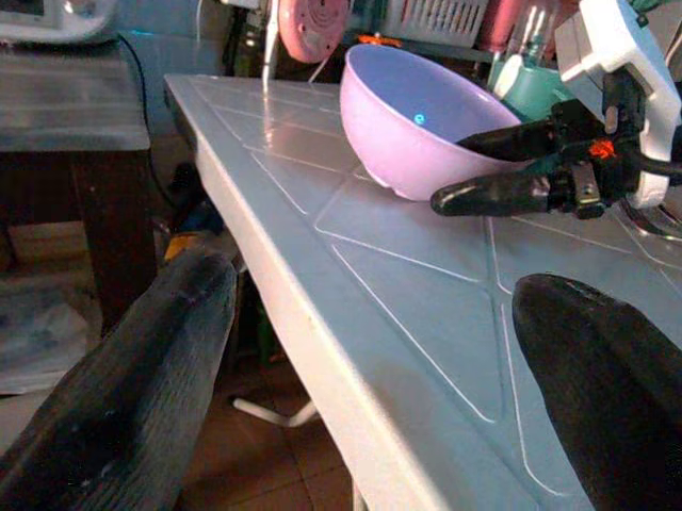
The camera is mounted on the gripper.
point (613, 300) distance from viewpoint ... 81 mm
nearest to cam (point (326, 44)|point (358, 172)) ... Point (358, 172)
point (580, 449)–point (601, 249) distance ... 247 mm
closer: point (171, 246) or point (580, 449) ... Point (580, 449)
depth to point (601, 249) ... 282 mm
